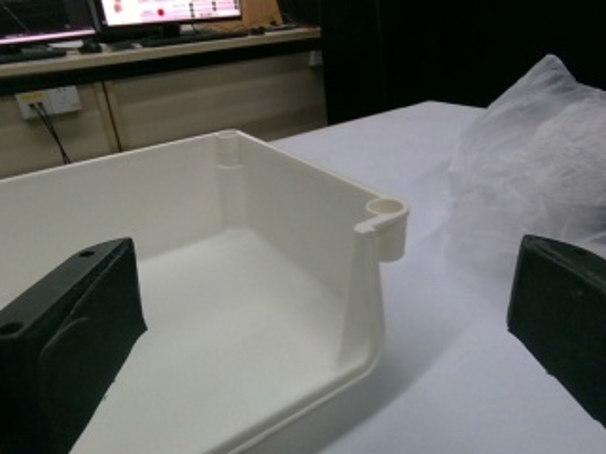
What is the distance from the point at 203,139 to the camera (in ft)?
1.016

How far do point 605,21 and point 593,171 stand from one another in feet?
3.314

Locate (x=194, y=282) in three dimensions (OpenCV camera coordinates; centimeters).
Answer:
(-7.6, 3.9, 28.0)

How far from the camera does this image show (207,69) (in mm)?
1546

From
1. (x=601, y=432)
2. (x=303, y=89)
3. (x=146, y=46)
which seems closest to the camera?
(x=601, y=432)

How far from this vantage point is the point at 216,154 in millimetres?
318

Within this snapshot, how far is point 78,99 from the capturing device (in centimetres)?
127.4

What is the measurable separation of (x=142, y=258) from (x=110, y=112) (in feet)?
4.134

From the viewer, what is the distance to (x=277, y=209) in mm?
288

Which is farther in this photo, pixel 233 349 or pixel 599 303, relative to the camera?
pixel 233 349

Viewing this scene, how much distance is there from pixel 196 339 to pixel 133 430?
0.060m

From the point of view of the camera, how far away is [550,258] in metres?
0.082

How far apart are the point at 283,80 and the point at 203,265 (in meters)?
1.617

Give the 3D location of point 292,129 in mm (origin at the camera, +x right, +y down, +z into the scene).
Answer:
(-51, -453, 1904)

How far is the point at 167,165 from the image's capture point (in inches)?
11.84

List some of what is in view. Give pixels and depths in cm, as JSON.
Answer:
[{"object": "bag", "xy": [582, 171], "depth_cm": 23.9}]

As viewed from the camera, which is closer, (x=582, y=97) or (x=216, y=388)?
(x=216, y=388)

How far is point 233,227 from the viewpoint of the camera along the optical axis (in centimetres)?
33.8
